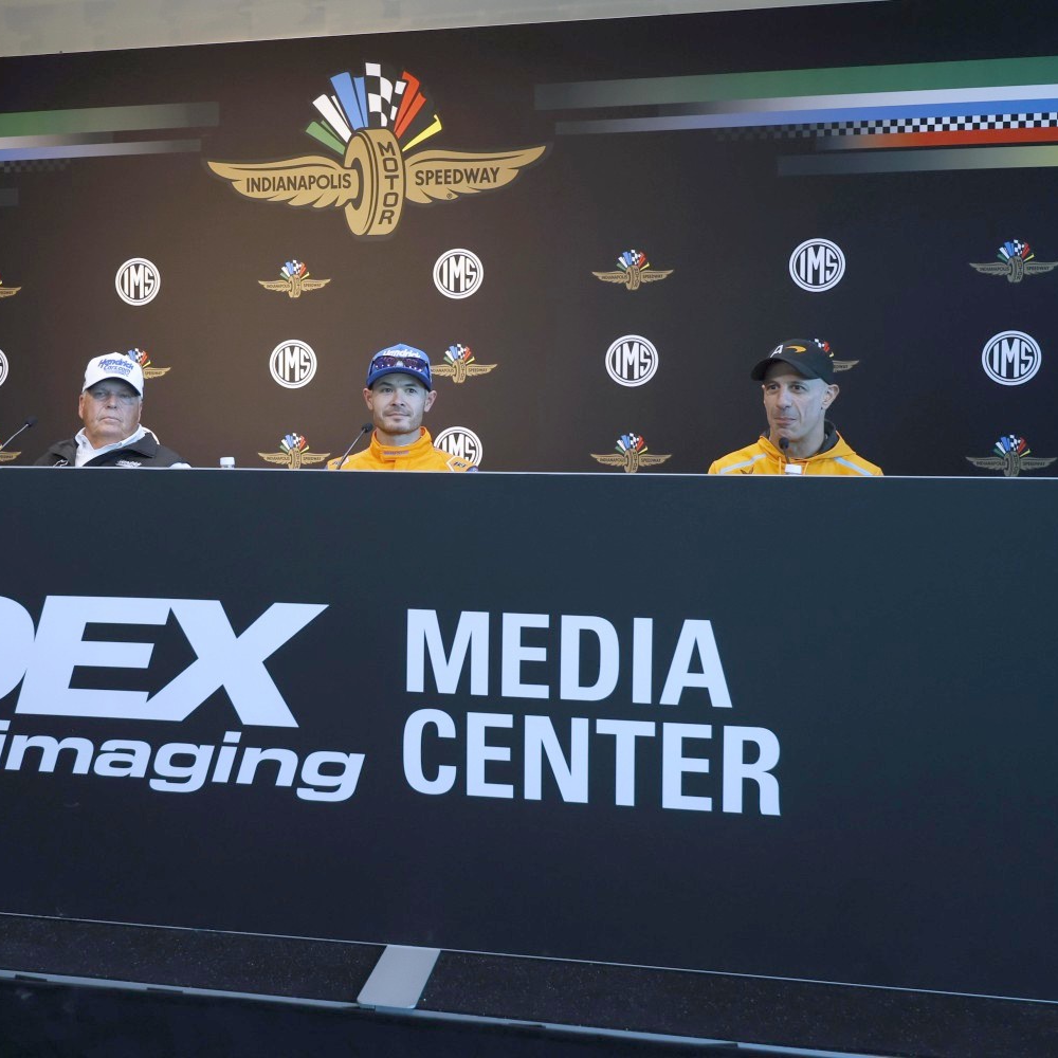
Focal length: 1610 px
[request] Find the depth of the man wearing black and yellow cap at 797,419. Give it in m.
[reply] I'd say 4.600 meters.
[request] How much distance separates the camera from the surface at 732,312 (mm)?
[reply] About 5510 millimeters from the camera.
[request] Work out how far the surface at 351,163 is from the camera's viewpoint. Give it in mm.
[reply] 5789 millimeters, roughly.
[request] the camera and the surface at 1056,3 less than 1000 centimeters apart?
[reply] yes
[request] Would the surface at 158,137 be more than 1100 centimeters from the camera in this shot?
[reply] no
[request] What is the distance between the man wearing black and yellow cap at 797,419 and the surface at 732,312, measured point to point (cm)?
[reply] It's about 100.8 centimeters.
